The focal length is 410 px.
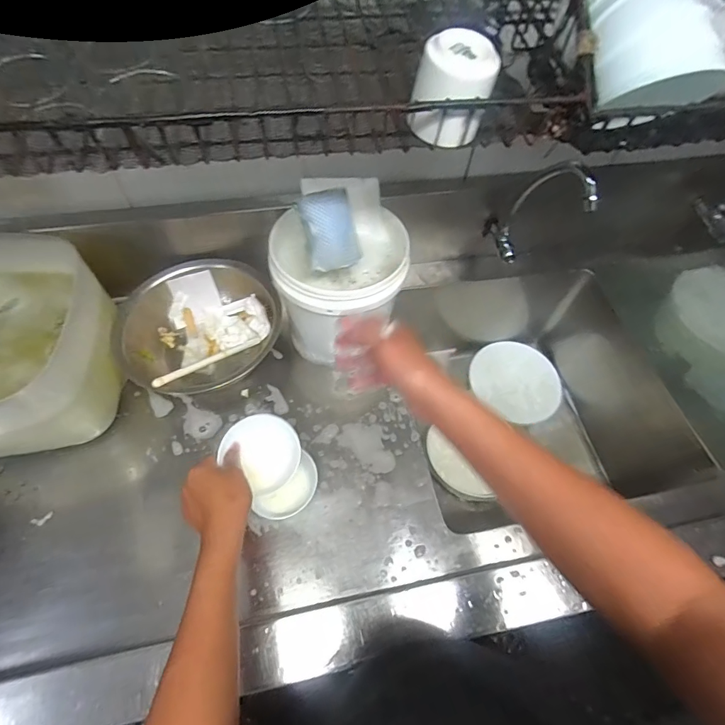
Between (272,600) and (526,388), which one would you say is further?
(526,388)

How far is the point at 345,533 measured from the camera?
0.615 meters

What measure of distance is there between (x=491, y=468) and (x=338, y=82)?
409mm

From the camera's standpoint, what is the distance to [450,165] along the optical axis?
77.3 cm

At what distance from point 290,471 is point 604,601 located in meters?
0.362

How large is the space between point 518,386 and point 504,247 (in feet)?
1.358

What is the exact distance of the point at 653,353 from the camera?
2.891 ft

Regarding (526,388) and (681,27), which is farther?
(526,388)

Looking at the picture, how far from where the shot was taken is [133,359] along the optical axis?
0.674 metres

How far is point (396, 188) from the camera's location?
0.825 meters

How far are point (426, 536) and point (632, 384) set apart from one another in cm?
62.9

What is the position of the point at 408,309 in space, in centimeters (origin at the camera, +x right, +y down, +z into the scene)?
(13.4, -15.4, 119.5)

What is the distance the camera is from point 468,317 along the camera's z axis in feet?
3.662

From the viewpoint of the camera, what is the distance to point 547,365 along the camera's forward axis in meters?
1.086

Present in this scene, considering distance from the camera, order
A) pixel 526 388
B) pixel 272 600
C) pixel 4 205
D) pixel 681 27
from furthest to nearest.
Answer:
pixel 526 388 > pixel 4 205 > pixel 272 600 > pixel 681 27

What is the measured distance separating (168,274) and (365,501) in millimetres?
519

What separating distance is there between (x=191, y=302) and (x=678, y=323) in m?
1.055

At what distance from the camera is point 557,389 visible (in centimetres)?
106.6

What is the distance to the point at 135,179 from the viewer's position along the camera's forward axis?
71.3 cm

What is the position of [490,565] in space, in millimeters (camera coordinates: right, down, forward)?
(188, 297, 603)

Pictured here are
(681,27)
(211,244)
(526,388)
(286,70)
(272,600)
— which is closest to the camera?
(681,27)

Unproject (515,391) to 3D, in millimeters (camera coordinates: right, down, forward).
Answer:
(393, 74, 1061)

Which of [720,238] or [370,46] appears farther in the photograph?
[720,238]
